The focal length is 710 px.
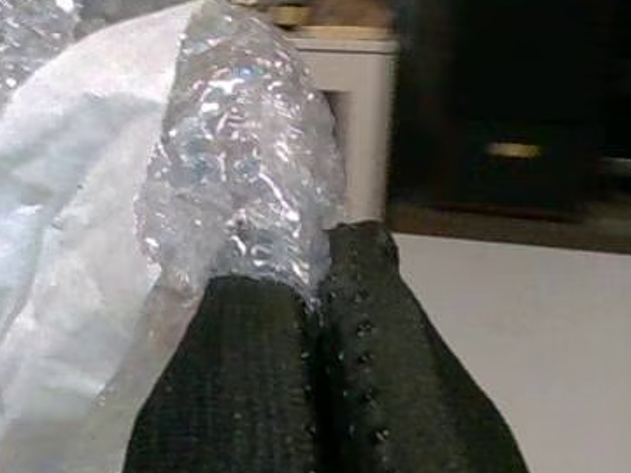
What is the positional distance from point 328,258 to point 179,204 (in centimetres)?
2.4

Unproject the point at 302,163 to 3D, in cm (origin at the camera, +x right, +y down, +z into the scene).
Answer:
(-0.2, -1.0, 9.8)

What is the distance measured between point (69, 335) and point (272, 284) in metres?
0.037

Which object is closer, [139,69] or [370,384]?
[370,384]

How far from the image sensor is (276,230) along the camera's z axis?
8.8cm

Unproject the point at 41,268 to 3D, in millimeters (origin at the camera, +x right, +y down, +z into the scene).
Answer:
(-42, 5, 105)

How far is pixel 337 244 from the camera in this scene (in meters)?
0.090

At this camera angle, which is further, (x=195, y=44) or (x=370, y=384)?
(x=195, y=44)

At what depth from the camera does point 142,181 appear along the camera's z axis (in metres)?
0.102

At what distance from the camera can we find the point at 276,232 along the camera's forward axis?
0.289 feet

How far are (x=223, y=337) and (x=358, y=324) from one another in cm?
1.4

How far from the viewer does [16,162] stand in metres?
0.106

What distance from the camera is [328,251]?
0.089 meters

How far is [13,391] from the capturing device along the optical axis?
0.338 ft

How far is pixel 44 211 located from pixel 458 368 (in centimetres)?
6.8

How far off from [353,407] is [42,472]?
2.41 inches

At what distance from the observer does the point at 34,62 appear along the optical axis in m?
0.116

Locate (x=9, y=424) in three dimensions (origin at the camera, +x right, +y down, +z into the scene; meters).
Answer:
(-0.046, 0.028, 0.104)

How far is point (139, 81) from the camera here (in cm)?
10.6
